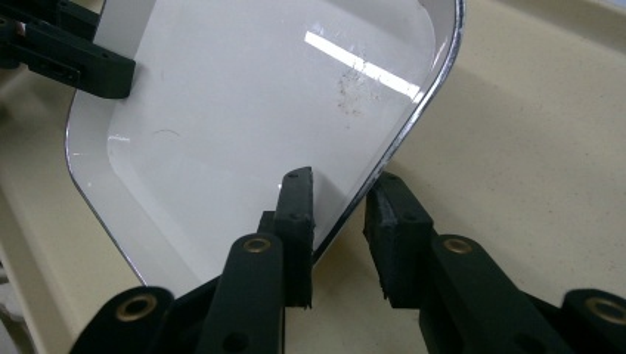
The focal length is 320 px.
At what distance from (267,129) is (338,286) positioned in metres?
0.066

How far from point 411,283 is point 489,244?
0.196ft

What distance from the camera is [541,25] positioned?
0.467ft

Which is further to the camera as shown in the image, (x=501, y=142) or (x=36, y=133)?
(x=36, y=133)

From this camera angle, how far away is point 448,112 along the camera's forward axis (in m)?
0.139

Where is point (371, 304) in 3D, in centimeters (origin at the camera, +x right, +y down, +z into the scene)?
(2.2, 4.8, 12.0)

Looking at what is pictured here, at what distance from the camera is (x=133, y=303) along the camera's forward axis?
58 mm

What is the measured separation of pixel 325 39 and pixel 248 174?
0.052 meters

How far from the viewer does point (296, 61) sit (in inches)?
4.10

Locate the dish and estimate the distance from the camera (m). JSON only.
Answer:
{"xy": [244, 111], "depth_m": 0.118}

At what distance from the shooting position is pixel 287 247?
2.90 inches

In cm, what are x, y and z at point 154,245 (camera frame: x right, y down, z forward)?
(-6.5, 2.8, 13.3)

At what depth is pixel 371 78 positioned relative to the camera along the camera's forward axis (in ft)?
0.307

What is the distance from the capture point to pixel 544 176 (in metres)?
0.121

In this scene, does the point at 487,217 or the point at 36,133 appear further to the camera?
the point at 36,133

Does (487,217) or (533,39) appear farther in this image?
(533,39)

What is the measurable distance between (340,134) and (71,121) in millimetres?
139

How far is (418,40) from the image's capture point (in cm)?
9.0
